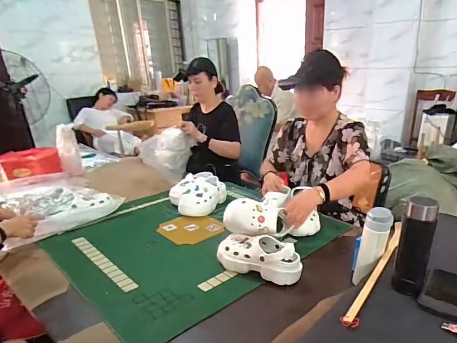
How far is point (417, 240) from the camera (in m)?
0.674
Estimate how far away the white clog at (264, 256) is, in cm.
99.2
